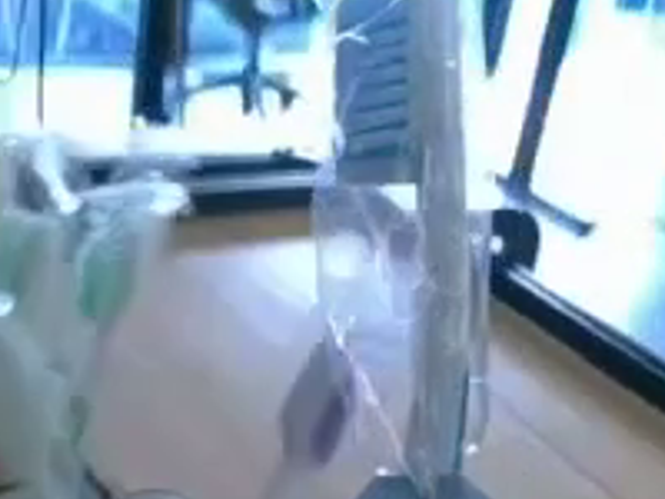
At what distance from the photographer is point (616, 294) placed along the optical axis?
301.3 cm

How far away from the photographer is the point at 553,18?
11.409 ft

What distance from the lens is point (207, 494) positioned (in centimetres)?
48.9

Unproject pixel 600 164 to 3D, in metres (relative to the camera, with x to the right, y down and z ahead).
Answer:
(1.003, -0.312, 4.047)

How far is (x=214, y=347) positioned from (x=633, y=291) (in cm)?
262.8

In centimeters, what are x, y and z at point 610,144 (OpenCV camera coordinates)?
(109.7, -40.8, 427.4)

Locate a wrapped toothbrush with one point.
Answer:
(394, 231)

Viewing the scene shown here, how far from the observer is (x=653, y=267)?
327.2 centimetres

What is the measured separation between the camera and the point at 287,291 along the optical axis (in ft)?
2.303

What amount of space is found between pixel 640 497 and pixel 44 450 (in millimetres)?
394

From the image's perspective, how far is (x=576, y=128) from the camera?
4347 millimetres

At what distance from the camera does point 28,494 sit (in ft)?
0.792

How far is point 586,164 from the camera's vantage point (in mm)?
4016

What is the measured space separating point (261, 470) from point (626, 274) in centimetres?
280.7

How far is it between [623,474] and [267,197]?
1.197 feet
